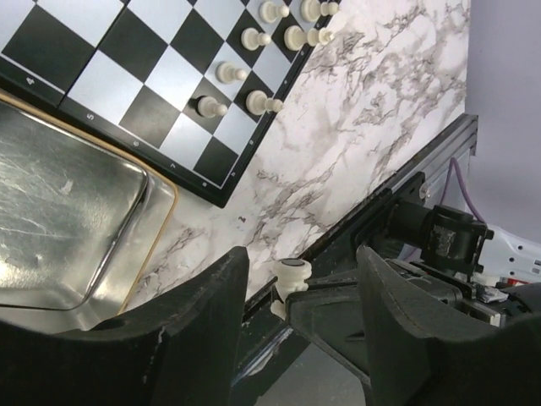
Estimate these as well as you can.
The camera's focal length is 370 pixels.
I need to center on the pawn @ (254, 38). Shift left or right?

Left.

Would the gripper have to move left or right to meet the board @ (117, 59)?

Left.

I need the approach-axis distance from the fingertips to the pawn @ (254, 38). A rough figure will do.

20 centimetres.

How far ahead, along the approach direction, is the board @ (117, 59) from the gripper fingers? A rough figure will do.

13 centimetres.

